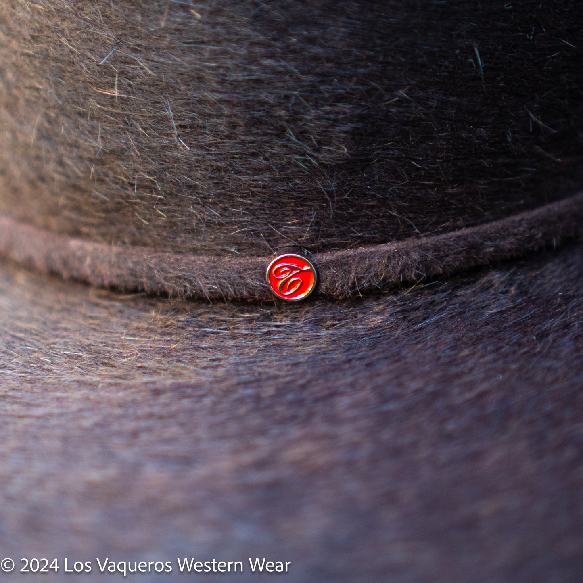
1. What is the depth value of the round badge? A rough figure will do. Answer in a sentence.
The round badge sits about 127 mm away.
2. Can you estimate how wide the round badge actually is? A rough figure will do. Tell me briefly.
About 10 mm, judging by the image.
